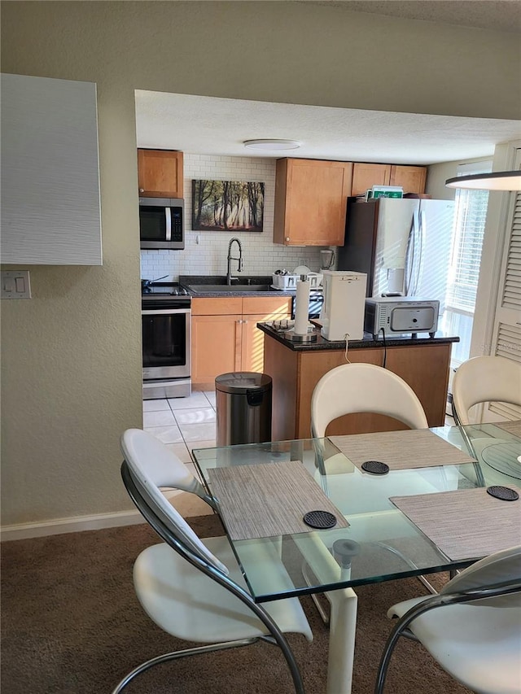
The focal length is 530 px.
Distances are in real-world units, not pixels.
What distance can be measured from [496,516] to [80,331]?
6.00ft

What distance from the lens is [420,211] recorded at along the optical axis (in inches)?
176

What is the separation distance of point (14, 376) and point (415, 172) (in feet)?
13.4

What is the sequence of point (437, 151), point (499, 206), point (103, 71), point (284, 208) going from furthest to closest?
point (284, 208)
point (437, 151)
point (499, 206)
point (103, 71)

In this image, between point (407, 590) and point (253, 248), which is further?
point (253, 248)

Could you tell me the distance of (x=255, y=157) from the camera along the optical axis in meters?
4.98

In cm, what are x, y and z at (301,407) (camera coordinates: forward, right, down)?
(285, 22, 32)

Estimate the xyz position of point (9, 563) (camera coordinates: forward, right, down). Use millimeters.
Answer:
(2322, -1096, 945)

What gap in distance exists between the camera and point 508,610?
148 centimetres

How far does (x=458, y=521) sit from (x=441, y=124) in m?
2.32

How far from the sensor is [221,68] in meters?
2.34

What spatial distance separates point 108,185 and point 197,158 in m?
2.77

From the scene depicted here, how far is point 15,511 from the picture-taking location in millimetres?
2498

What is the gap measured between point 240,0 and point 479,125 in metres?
1.47

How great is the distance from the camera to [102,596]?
2.14 m

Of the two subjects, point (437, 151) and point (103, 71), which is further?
point (437, 151)

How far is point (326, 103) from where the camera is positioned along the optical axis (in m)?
2.52

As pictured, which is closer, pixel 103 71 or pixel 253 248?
pixel 103 71

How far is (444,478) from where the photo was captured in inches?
68.6

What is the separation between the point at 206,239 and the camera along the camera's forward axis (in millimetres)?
5086

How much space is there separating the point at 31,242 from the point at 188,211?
304 cm

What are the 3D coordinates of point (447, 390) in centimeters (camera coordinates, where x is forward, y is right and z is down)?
(315, 111, 26)

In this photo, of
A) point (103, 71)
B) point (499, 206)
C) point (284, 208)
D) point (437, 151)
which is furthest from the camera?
point (284, 208)
